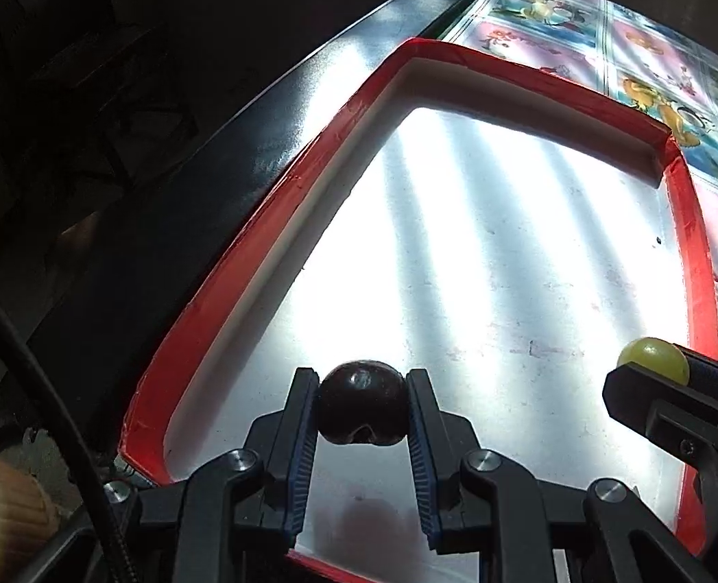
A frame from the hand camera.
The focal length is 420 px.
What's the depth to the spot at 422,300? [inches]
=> About 7.0 inches.
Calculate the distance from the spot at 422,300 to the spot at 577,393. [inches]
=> About 3.1 inches.
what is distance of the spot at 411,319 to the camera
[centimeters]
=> About 17.2 centimeters.
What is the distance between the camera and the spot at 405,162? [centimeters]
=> About 22.4 centimeters.
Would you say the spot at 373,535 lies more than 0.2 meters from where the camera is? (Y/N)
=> N.
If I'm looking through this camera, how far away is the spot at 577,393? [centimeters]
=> About 15.5 centimeters.
